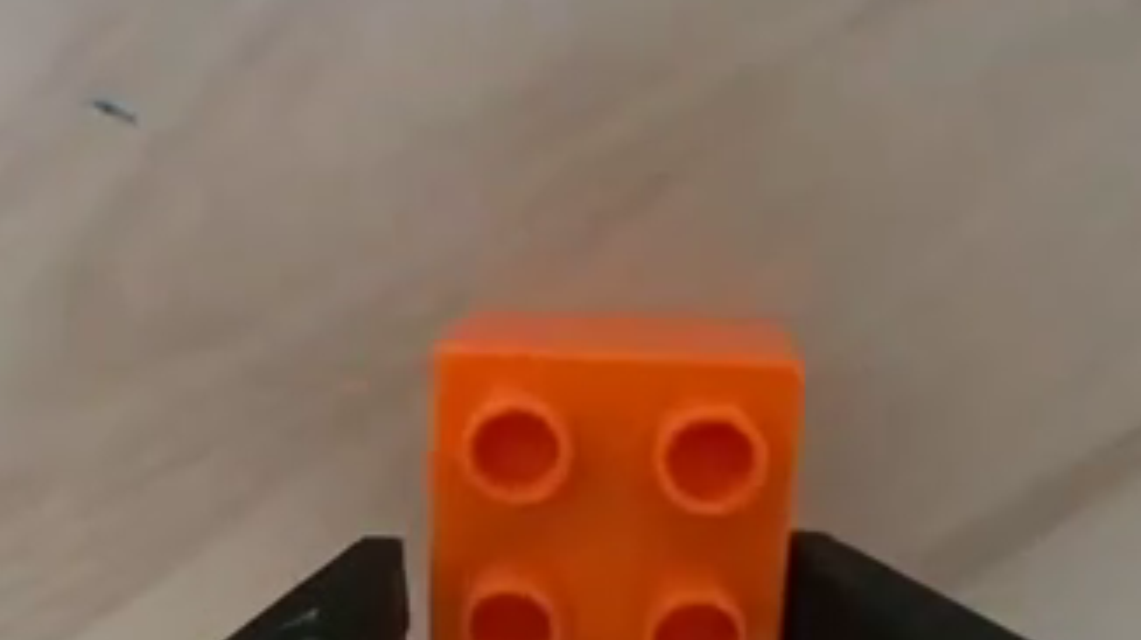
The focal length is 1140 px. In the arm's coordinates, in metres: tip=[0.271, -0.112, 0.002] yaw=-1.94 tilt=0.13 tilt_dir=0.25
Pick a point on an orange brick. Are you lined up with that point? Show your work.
Orange brick: pixel (614, 512)
Spot straight below the gripper: (582, 599)
Error right in the image: about 0.002 m
Error up in the image: about 0.012 m
Image right, in the arm's axes = (cos(yaw), sin(yaw)) = (cos(-1.94), sin(-1.94)) = (-0.361, -0.933)
Image up, in the arm's axes = (-sin(yaw), cos(yaw)) = (0.933, -0.361)
Move = error right * image right + error up * image up = 0.002 * (-0.361, -0.933) + 0.012 * (0.933, -0.361) = (0.010, -0.006) m
New position = tip + move = (0.271, -0.112) + (0.010, -0.006) = (0.281, -0.118) m
Distance to move = sqrt(0.010^2 + (-0.006)^2) = 0.012 m
Lined up (within 0.02 m)? 0.012 < 0.02, so yes
